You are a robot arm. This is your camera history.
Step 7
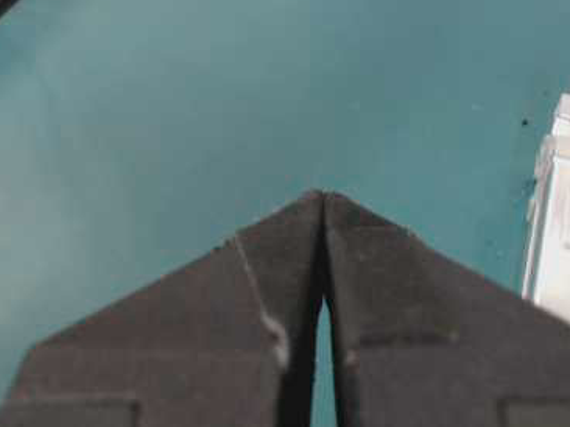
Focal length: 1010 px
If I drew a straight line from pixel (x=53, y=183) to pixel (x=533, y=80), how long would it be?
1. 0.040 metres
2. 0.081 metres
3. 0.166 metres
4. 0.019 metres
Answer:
3
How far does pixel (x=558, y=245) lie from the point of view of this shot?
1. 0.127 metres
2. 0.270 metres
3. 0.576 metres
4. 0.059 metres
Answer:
2
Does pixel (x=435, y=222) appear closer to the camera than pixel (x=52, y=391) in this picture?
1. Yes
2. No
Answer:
2
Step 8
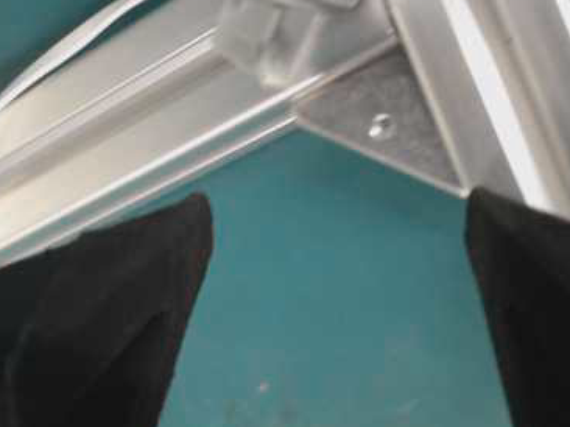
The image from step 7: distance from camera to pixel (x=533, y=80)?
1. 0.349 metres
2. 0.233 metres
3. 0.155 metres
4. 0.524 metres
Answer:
1
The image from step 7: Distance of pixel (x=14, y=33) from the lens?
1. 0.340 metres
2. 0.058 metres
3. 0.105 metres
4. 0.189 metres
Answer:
1
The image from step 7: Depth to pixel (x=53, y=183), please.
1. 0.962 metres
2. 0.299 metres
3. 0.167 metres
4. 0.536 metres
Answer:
2
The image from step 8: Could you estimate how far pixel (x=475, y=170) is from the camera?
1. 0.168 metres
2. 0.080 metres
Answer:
1
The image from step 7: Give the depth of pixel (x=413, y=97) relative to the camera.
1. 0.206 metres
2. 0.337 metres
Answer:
2
